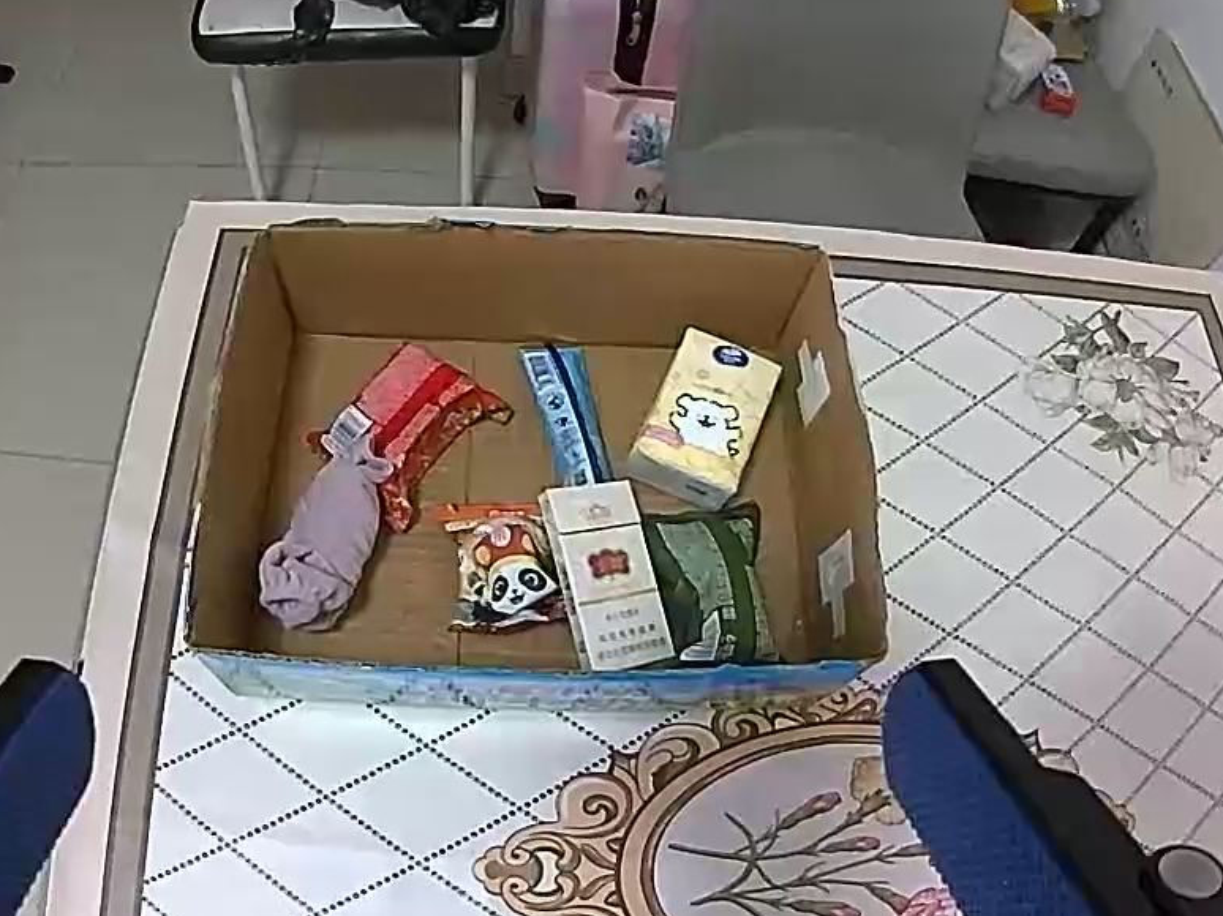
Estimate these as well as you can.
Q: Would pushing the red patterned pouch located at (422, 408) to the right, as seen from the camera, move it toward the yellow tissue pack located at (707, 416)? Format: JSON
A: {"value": "yes"}
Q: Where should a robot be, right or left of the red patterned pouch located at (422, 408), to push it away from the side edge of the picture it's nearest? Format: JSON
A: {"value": "left"}
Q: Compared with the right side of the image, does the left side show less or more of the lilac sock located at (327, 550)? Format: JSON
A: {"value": "more"}
